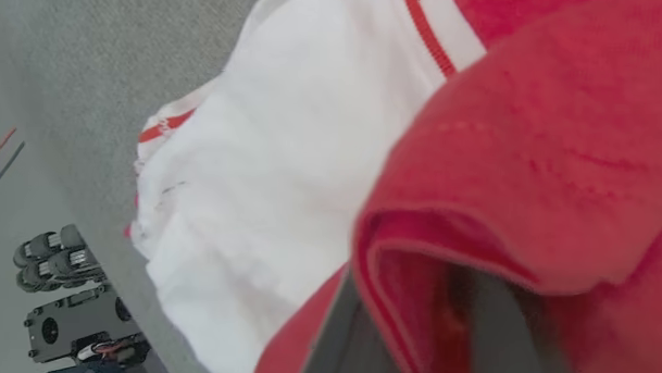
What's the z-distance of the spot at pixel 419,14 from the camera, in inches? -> 4.7 in
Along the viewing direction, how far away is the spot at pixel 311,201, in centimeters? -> 14.3 cm
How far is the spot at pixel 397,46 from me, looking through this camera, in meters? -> 0.123 m
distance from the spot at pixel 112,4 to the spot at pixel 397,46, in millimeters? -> 151 mm
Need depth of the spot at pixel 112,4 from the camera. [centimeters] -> 22.5 cm
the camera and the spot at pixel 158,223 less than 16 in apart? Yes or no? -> yes
